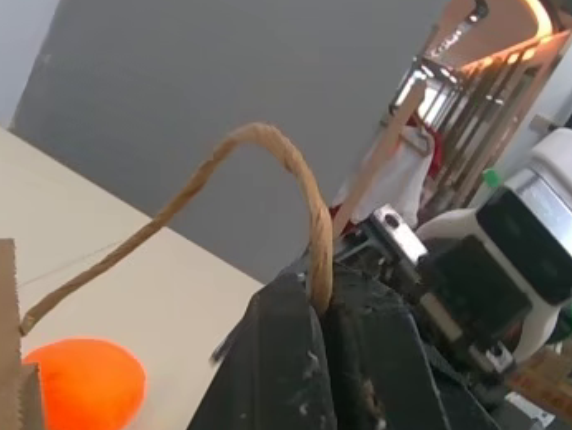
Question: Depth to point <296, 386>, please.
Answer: 64 mm

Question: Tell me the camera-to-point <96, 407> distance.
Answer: 334 mm

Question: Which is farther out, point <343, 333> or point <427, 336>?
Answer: point <427, 336>

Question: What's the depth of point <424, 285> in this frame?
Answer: 223 mm

